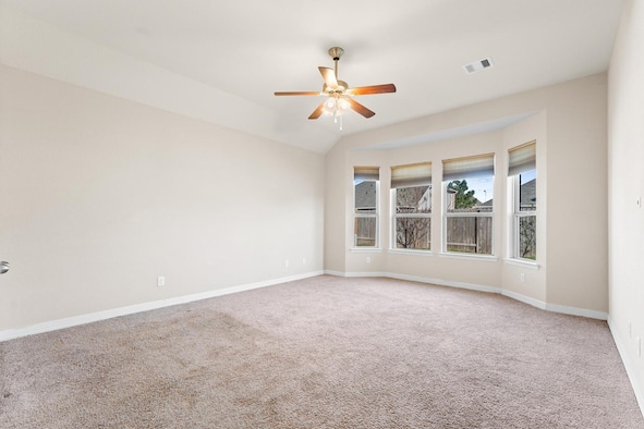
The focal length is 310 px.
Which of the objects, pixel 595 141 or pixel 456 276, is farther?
pixel 456 276

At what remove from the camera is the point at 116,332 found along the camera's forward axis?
323 centimetres

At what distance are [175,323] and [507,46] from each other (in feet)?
15.1

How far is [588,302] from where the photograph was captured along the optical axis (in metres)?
3.71

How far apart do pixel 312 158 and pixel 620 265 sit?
16.3 feet

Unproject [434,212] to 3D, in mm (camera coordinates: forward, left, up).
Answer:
(5766, -2088, 29)

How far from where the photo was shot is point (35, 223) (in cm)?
324

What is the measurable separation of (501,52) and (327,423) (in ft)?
12.5

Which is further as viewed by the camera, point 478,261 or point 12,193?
point 478,261

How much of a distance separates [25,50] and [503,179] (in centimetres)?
608

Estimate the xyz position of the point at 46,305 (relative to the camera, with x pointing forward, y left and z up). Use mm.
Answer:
(3281, 2817, -932)

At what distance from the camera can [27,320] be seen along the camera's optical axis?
125 inches

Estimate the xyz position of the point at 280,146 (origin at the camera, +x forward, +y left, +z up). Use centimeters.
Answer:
(582, 75, 125)

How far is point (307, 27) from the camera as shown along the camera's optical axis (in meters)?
2.97

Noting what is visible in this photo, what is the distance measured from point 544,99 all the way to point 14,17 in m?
5.78

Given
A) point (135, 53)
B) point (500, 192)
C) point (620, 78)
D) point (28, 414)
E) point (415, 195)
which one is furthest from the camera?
point (415, 195)

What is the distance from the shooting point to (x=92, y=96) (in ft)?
11.9

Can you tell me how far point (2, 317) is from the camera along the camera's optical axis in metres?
3.04

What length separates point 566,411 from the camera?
1867mm

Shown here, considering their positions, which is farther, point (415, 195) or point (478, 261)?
point (415, 195)

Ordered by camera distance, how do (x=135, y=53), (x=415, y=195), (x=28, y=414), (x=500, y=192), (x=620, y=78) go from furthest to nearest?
(x=415, y=195) > (x=500, y=192) > (x=135, y=53) > (x=620, y=78) > (x=28, y=414)

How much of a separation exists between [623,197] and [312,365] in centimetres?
299

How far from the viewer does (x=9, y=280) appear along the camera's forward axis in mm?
3080
